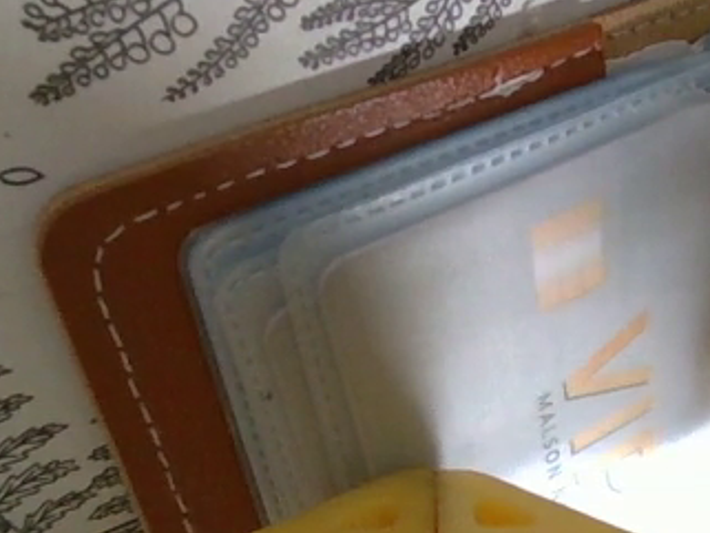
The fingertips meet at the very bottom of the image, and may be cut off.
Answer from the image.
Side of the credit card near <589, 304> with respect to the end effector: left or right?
right

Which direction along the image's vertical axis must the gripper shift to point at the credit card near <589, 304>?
up

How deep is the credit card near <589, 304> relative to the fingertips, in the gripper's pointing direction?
about 0.9 centimetres

